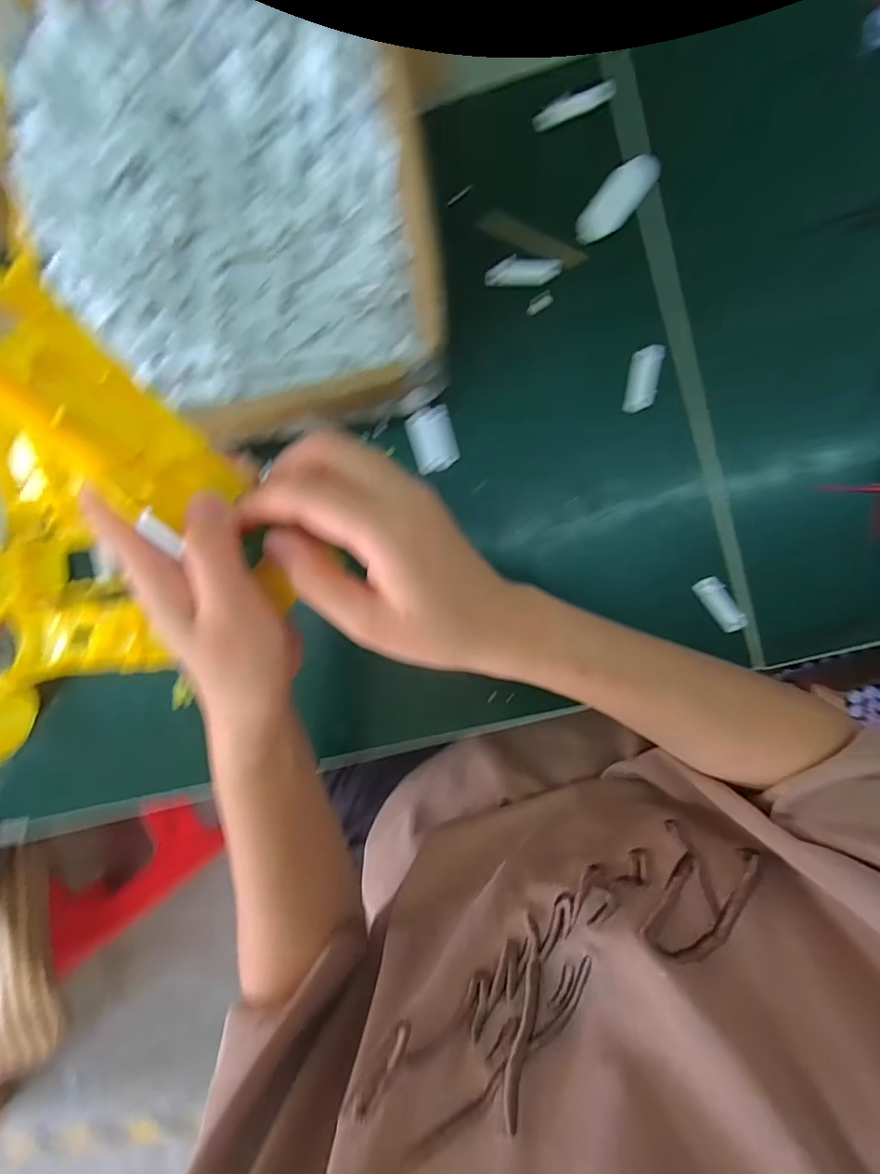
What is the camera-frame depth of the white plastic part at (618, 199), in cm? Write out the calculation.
Opposite edges: (651, 154), (583, 244)
Physical span parallel to the image plane ~ 6.9 cm
Apparent span = sqrt((651 - 583)**2 + (244 - 154)**2) = 113 px
Focal length ~ 520 px
Distance from the camera = focal length * physical span / apparent span = 520 * 6.9 / 113 = 31.8 cm
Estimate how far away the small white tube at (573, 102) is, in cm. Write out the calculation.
Opposite edges: (532, 123), (614, 88)
Physical span parallel to the image plane ~ 5.6 cm
Apparent span = sqrt((614 - 532)**2 + (123 - 88)**2) = 89 px
Distance from the camera = focal length * physical span / apparent span = 520 * 5.6 / 89 = 32.7 cm
